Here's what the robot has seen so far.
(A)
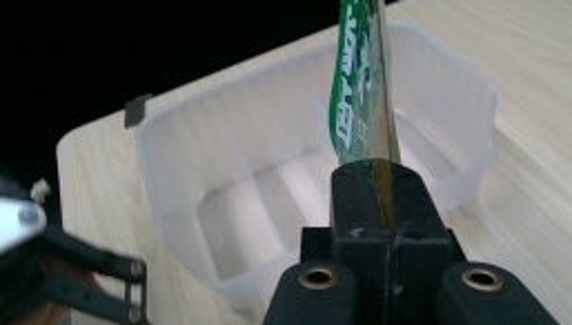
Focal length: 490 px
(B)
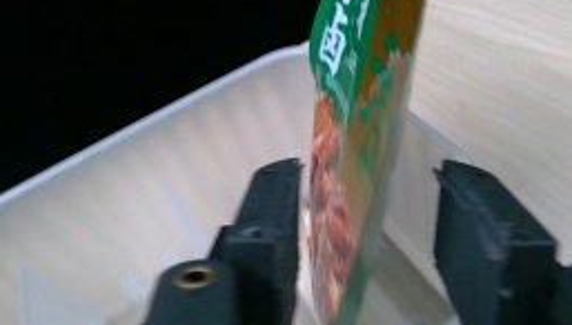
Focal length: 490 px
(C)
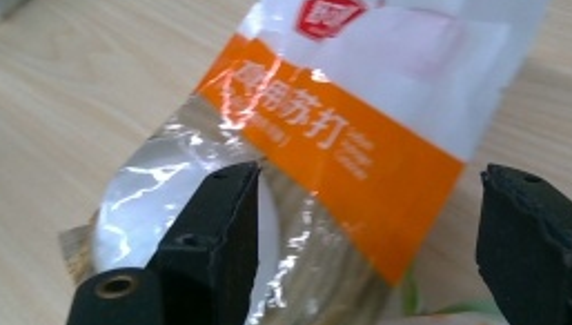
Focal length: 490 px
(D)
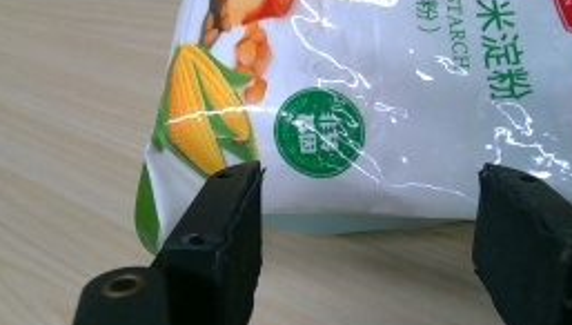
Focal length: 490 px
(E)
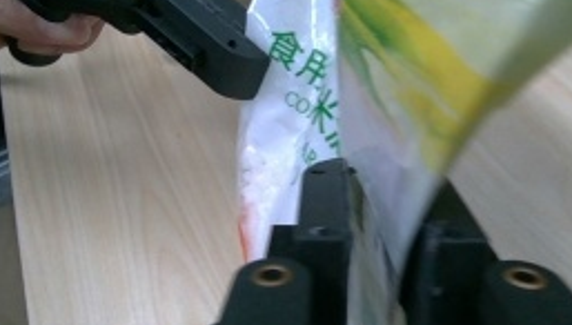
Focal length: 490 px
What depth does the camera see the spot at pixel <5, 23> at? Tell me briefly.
The depth is 0.194 m.

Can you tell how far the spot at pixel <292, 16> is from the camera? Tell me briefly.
Somewhere near 0.138 m.

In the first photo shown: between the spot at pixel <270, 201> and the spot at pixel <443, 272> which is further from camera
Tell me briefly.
That would be the spot at pixel <270, 201>.

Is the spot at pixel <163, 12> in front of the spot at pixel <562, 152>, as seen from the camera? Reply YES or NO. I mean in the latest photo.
YES

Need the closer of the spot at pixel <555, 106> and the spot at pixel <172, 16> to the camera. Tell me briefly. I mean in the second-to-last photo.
It looks like the spot at pixel <555, 106> is nearer.

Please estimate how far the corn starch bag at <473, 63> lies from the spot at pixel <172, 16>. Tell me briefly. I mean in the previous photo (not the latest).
~0.168 m

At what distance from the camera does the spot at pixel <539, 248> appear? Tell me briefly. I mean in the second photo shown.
Roughly 0.069 m from the viewpoint.

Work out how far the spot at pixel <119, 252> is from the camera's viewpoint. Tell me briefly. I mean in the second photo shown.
Estimated at 0.258 m.

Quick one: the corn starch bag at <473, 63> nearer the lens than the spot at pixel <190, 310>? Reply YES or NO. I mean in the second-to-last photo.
NO

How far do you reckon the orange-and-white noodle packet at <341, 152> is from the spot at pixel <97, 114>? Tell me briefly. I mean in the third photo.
Approximately 0.173 m.

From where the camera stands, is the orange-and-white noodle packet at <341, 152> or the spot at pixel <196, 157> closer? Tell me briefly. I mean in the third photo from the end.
The orange-and-white noodle packet at <341, 152> is closest.

